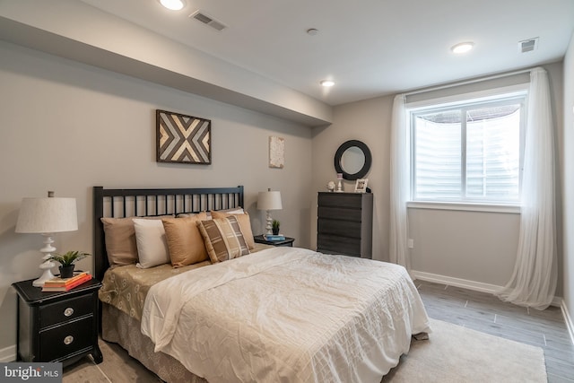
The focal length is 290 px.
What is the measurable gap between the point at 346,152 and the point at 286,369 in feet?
12.1

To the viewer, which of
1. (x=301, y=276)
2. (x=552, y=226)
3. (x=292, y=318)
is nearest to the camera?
(x=292, y=318)

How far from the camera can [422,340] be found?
2.30m

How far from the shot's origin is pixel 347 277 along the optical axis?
2.04m

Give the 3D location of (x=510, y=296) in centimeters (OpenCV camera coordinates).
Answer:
(245, 115, 312)

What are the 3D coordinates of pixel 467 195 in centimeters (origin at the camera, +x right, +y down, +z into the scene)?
(230, 6, 363)

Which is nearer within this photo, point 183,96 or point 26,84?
point 26,84

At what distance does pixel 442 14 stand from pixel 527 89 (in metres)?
1.75

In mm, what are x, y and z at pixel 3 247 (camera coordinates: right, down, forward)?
(-1970, 386, 1980)

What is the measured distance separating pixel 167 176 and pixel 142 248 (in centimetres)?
87

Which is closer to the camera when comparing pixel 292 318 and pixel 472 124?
pixel 292 318

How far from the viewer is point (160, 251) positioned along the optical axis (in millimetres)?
2326

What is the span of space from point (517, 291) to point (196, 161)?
12.3 feet

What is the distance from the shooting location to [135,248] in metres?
2.38

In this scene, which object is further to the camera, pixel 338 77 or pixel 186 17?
pixel 338 77

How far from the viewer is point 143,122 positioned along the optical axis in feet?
8.82

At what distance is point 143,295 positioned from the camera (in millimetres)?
1878

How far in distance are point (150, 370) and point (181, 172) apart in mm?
1792

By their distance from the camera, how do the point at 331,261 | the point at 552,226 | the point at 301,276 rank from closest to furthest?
the point at 301,276, the point at 331,261, the point at 552,226

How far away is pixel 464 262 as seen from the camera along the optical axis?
354 centimetres

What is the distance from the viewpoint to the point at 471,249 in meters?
3.49

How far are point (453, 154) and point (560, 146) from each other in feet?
3.37

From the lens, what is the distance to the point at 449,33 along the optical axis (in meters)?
2.40
